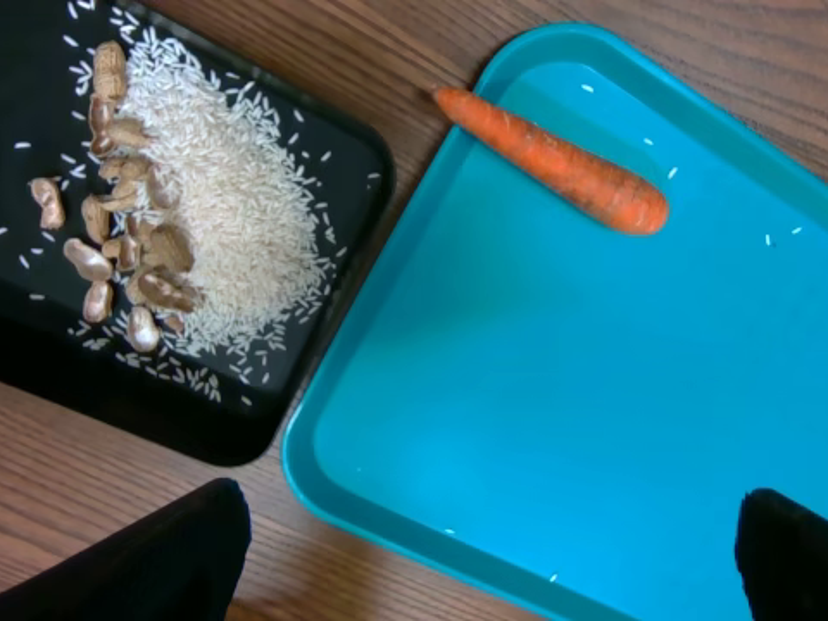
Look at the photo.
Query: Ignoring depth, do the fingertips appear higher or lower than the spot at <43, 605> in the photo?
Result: Higher.
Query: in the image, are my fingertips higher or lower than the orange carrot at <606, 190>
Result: Lower.
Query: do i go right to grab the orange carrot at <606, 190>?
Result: Yes.
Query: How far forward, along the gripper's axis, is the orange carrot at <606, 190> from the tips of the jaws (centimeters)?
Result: 19.8 cm.
